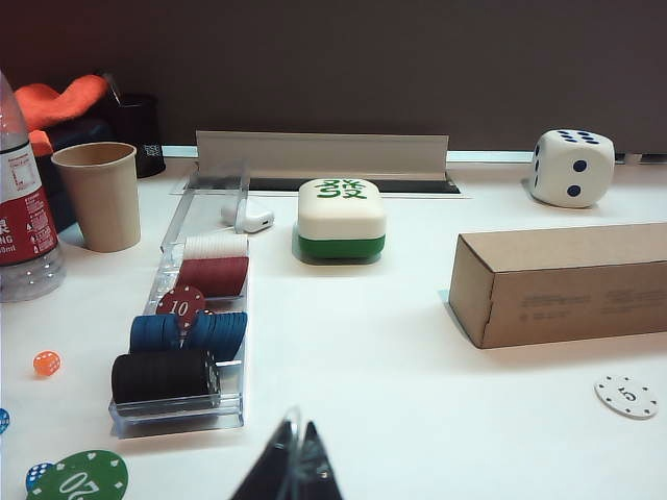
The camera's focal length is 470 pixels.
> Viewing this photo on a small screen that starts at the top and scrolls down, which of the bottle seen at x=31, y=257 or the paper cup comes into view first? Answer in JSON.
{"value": "the paper cup"}
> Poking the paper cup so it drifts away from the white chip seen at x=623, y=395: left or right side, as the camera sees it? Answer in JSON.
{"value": "right"}
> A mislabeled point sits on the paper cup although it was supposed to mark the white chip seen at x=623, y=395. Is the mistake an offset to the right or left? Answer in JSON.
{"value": "left"}
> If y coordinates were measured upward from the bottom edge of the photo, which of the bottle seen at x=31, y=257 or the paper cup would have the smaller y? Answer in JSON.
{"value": "the bottle"}
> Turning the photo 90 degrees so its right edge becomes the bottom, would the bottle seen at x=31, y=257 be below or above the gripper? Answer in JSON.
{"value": "above"}
